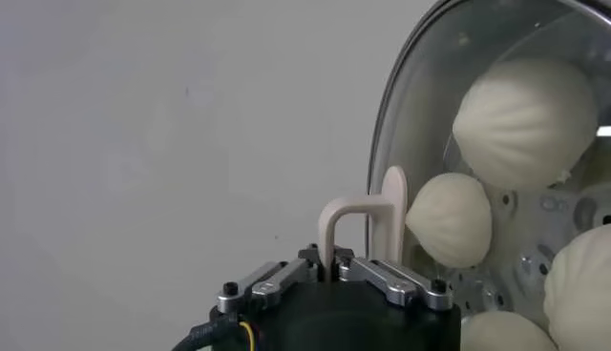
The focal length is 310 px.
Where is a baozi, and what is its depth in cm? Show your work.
Location: (525, 122)
Edge pixels: (525, 59), (525, 189)
Size in the image = 189 - 59 = 130 px
Physical size: about 7.2 cm
Distance from the camera = focal length * physical size / size in the image = 310 * 7.2 / 130 = 17.2 cm
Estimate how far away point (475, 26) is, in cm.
18.4
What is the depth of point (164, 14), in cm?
45.3
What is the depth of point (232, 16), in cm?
45.7
